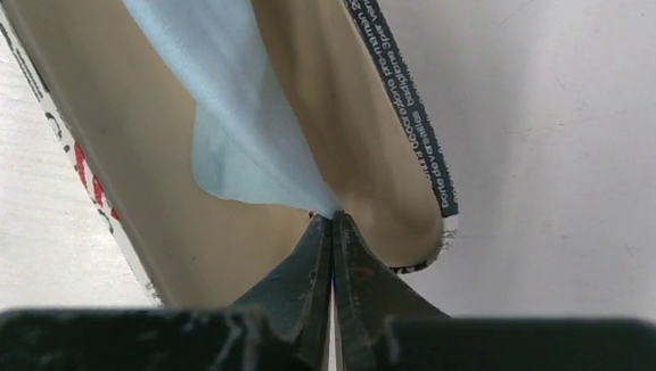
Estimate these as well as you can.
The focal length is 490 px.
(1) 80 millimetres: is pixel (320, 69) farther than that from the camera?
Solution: Yes.
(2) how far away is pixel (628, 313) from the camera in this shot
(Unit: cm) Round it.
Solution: 18
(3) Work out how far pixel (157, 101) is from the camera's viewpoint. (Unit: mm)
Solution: 155
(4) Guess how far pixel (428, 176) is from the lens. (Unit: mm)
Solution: 123
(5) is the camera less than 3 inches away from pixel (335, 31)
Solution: No.
